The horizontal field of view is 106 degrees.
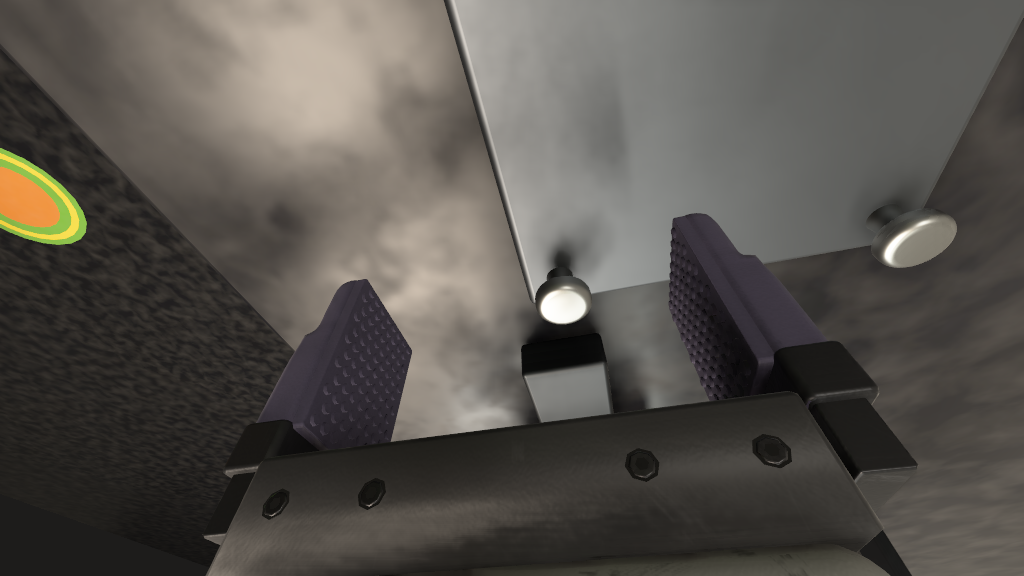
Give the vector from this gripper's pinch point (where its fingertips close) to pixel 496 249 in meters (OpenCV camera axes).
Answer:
(-0.012, -0.021, 0.066)

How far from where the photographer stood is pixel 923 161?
0.155 m

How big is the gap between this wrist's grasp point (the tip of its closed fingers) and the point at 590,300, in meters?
0.055

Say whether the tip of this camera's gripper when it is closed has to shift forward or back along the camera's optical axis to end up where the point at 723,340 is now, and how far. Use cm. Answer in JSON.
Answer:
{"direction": "back", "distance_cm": 4.2}

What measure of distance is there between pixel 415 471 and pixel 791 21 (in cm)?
16.6

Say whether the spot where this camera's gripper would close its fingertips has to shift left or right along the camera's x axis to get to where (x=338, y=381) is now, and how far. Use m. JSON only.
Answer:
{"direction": "left", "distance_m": 0.049}

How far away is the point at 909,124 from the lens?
146mm

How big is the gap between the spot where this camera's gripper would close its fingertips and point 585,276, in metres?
0.071

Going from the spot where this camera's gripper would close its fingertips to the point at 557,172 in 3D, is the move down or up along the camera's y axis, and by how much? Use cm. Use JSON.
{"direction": "up", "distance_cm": 4.8}

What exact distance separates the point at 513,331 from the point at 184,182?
6.89 inches

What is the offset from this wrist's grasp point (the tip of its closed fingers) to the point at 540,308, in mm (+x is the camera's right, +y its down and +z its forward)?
(9, 7, 47)

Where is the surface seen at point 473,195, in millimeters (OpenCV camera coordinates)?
(-17, -42, 177)

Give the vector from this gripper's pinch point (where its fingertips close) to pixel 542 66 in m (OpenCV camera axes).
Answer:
(0.006, -0.076, 0.000)

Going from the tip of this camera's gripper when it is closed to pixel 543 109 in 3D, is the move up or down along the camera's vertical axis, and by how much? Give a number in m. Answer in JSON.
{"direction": "up", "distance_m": 0.066}

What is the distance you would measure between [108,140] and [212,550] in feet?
16.462

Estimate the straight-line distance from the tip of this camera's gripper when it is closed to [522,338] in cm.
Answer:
11.5

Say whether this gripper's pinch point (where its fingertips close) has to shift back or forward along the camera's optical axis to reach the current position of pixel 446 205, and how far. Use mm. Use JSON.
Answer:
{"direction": "forward", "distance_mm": 49}

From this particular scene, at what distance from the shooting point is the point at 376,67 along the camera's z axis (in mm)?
142

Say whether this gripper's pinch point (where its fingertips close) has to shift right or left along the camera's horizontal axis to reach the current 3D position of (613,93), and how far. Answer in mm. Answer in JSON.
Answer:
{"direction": "right", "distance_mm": 32}

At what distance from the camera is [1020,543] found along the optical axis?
0.538 m
